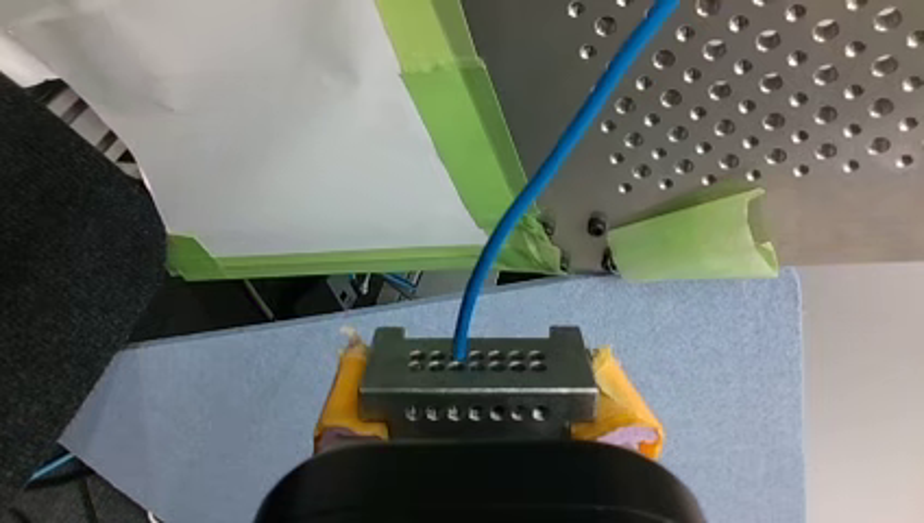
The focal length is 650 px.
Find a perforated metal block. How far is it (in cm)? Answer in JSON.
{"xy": [511, 395], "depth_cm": 11.1}
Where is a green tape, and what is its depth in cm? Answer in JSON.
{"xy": [704, 242], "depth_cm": 33.8}
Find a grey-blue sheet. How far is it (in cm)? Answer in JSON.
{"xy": [190, 430], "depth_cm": 57.7}
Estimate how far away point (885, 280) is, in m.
0.364
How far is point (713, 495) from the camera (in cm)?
52.8
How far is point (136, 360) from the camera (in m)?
0.520
